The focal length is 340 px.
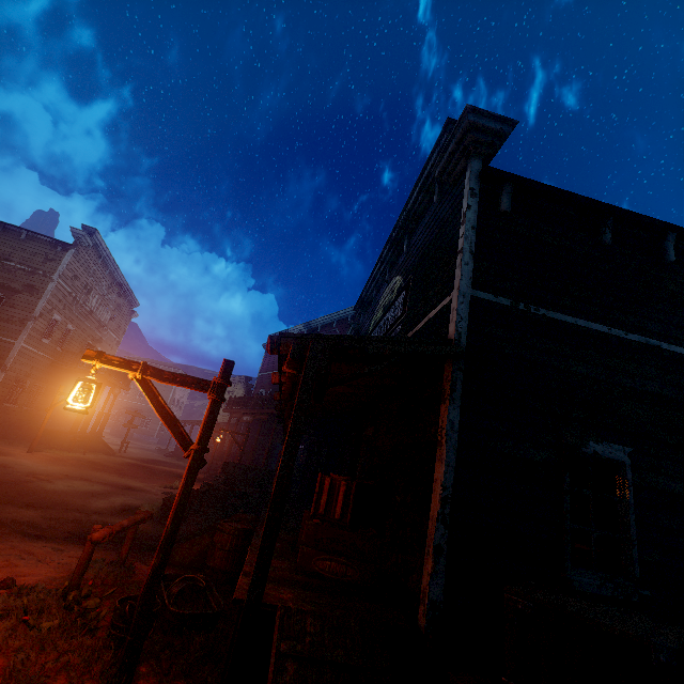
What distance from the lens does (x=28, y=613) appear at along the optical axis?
391 cm

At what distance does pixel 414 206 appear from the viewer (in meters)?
8.46

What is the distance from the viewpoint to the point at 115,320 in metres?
29.3

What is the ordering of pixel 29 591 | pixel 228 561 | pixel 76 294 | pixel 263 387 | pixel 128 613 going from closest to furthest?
pixel 128 613 → pixel 29 591 → pixel 228 561 → pixel 76 294 → pixel 263 387

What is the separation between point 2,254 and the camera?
18.7m

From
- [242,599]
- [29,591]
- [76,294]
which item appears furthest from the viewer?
[76,294]

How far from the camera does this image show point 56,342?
21.3 m

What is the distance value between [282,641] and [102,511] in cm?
895

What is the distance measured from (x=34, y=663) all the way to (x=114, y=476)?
14.5 meters

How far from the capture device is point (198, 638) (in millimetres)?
4082

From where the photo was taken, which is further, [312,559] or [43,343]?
[43,343]

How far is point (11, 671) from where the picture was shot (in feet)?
10.3

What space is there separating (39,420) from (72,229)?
12.5m

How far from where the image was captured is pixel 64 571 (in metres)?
5.43

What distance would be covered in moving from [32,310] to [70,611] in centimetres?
2037

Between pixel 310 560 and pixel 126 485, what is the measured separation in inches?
498

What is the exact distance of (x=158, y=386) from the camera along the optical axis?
50688 millimetres

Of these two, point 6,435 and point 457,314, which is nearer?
point 457,314

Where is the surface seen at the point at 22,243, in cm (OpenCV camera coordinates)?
(-1790, -555, 1919)

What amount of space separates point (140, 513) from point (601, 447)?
7435 mm

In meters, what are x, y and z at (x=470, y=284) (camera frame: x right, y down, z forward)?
(1.83, -0.81, 4.87)

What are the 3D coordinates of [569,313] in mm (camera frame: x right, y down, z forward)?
(3341, -417, 5031)

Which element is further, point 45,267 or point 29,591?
point 45,267
